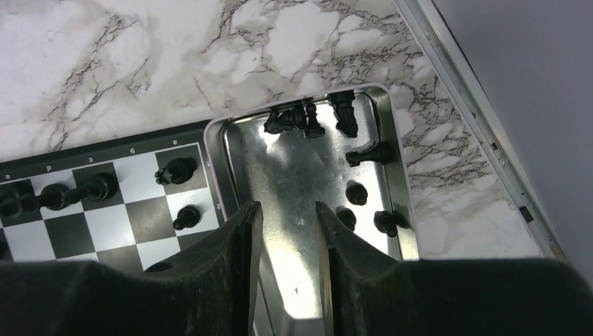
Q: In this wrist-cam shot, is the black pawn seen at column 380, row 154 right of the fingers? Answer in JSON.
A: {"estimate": true}
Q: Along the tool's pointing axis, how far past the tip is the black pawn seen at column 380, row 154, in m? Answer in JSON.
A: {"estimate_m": 0.064}
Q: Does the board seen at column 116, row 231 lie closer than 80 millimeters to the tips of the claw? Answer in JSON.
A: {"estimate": false}
